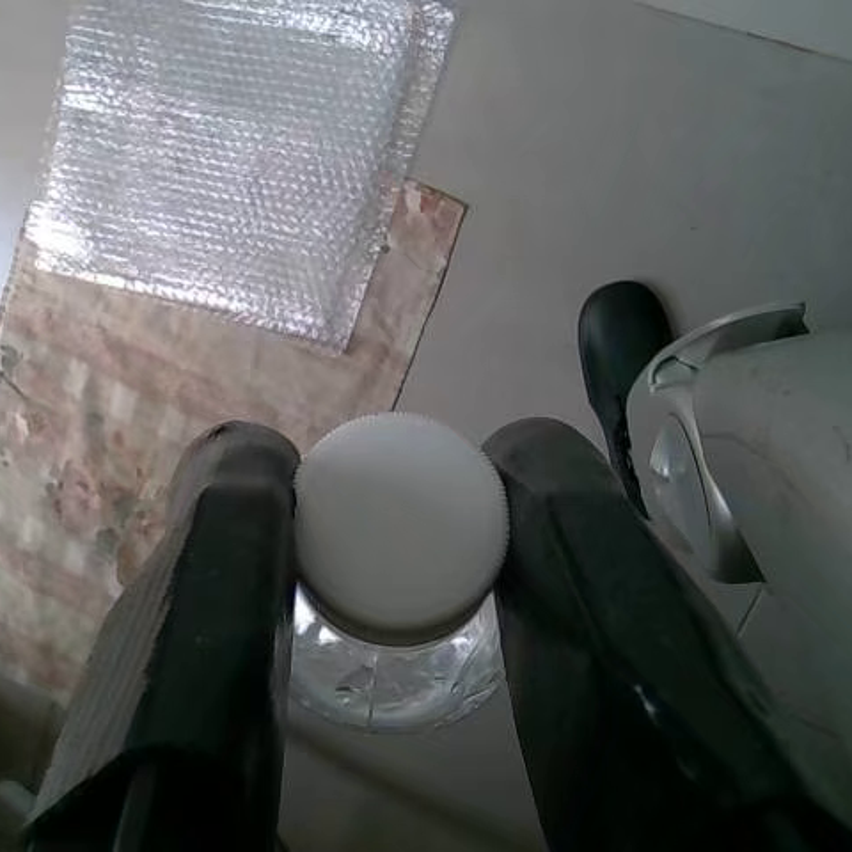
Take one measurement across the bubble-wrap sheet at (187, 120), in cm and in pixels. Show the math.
True size ≈ 31.3 cm
Edge pixels: (60, 86), (401, 179)
Size in pixels = √((401 − 60)² + (179 − 86)²) = 353 px
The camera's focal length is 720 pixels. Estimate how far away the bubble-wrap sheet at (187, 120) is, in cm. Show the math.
Distance from the camera = focal length × true size / size in pixels = 720 × 31.3 / 353 = 63.8 cm
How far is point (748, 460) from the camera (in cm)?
21.4
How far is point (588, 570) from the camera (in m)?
0.066
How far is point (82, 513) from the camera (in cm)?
74.0
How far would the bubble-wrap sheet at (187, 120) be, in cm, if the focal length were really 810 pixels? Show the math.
Distance from the camera = focal length × true size / size in pixels = 810 × 31.3 / 353 = 71.8 cm
